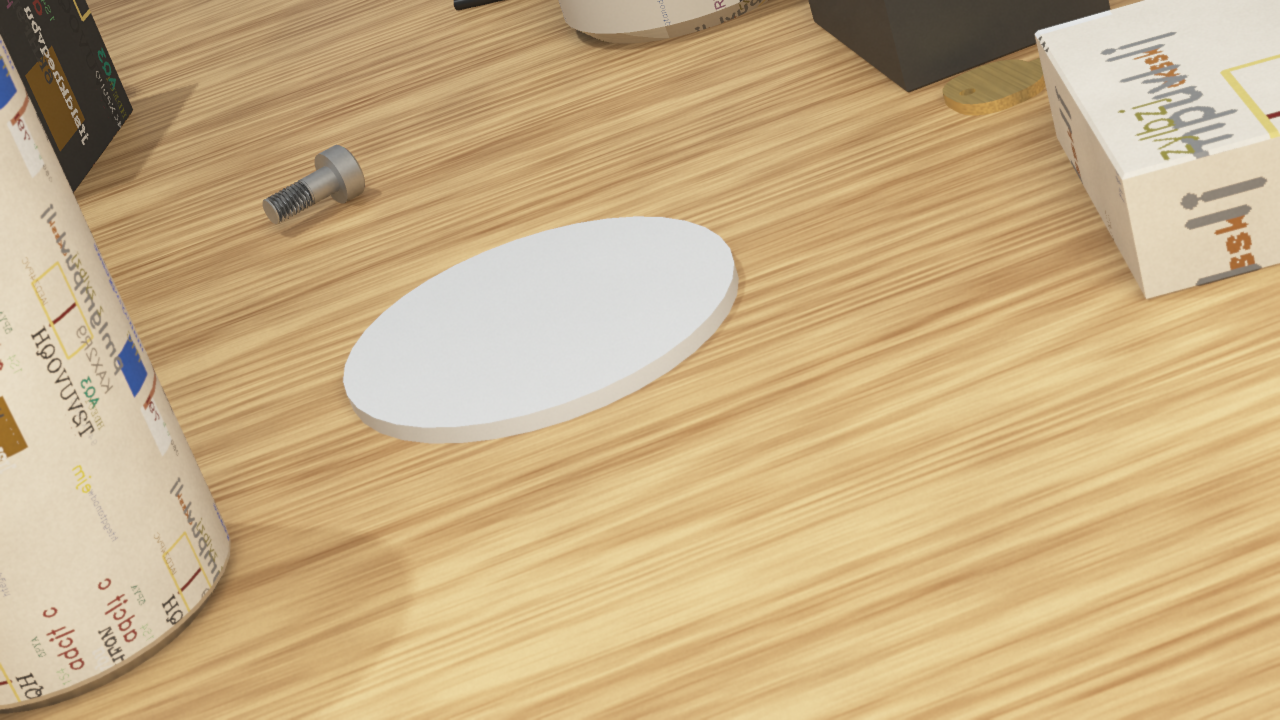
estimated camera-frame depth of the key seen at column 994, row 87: 0.50 m.
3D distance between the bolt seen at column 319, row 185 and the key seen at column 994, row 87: 0.18 m.
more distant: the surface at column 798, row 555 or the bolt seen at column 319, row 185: The bolt seen at column 319, row 185.
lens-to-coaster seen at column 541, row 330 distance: 0.45 m.
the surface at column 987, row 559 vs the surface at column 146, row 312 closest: The surface at column 987, row 559.
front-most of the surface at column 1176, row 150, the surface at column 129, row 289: The surface at column 1176, row 150.
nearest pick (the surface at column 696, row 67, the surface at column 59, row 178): The surface at column 59, row 178.
